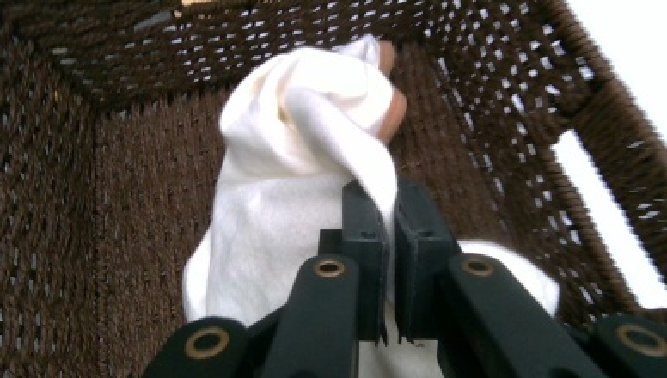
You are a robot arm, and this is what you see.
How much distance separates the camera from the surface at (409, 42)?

About 28.7 centimetres.

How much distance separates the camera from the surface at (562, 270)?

About 18.9 centimetres.

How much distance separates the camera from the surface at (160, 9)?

About 21.7 centimetres.

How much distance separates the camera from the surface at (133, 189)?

About 24.8 centimetres.

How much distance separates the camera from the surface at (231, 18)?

About 23.3 centimetres.

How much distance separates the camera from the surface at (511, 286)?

About 6.5 centimetres.

